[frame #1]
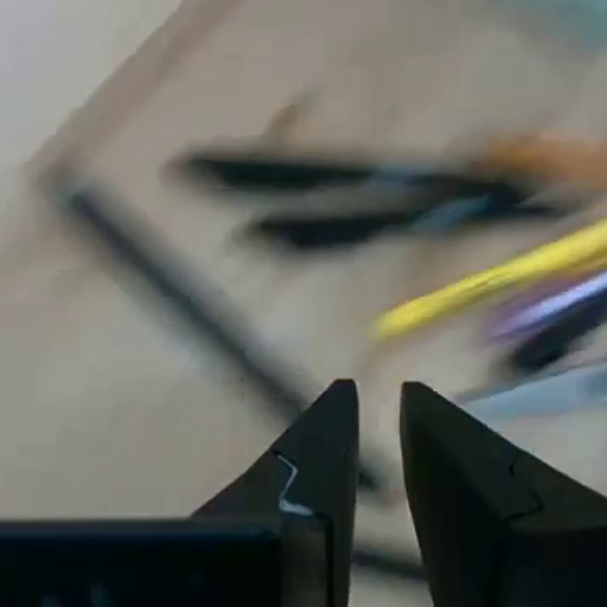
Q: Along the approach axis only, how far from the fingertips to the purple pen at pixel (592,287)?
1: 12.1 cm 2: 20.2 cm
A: 1
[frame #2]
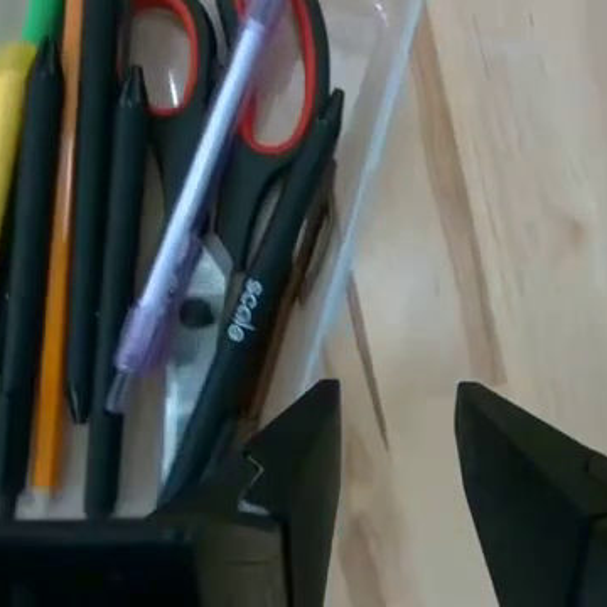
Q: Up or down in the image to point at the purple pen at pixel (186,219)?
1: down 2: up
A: 2
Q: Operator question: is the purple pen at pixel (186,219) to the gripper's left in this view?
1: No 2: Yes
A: 2
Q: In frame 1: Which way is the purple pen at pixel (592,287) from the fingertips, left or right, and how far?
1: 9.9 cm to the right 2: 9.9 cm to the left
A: 1
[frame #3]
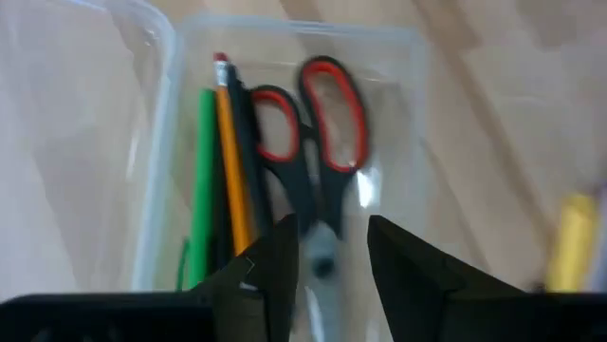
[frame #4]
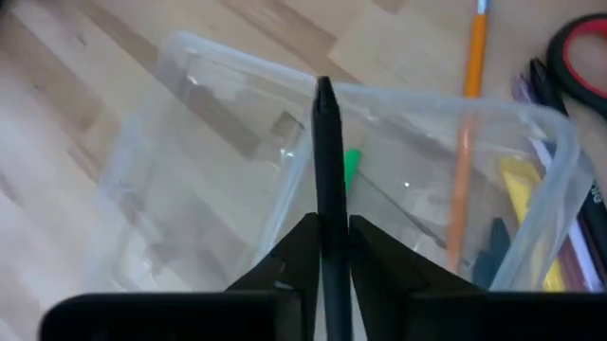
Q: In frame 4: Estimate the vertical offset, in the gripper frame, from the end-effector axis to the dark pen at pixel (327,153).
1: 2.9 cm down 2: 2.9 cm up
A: 2
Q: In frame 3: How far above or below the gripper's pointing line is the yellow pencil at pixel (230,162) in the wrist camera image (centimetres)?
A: 0.4 cm up
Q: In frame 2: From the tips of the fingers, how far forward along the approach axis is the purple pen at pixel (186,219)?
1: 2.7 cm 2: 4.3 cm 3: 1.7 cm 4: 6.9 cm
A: 4
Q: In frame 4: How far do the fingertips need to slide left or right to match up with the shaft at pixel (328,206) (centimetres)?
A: 0.3 cm to the left
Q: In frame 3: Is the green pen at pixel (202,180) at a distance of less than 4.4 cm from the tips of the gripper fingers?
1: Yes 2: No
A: 2
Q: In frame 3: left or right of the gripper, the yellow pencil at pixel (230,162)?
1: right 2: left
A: 2
